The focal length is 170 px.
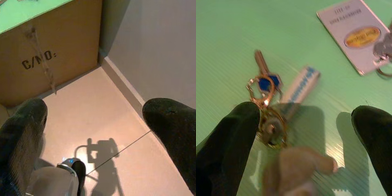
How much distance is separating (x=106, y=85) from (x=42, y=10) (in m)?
0.524

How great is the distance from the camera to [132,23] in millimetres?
522

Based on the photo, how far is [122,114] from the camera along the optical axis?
770mm

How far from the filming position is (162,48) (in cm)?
48.0

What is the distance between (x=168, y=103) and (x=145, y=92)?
60.2 centimetres

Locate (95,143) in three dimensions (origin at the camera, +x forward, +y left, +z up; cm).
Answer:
(72.4, 1.3, -19.6)

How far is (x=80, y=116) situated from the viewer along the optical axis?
0.764m

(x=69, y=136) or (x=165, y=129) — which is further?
(x=69, y=136)

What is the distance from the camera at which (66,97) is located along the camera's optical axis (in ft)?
2.606

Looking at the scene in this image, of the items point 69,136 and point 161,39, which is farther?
point 69,136

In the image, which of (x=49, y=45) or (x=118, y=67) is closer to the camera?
(x=49, y=45)

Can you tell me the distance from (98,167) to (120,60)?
17.84 inches

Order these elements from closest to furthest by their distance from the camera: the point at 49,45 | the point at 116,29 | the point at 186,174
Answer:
the point at 186,174, the point at 49,45, the point at 116,29

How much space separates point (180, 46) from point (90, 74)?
47.6cm

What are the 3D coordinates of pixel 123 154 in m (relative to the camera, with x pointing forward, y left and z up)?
(0.711, -0.106, -0.238)

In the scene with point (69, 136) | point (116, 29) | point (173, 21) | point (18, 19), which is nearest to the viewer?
point (18, 19)

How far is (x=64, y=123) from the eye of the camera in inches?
29.57

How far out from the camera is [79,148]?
0.716m

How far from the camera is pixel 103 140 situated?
0.729 meters

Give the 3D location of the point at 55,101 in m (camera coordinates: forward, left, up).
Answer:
(0.787, 0.206, -0.017)

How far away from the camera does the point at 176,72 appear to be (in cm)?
48.3

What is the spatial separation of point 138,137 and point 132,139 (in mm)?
29

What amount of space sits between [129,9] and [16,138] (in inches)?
21.09
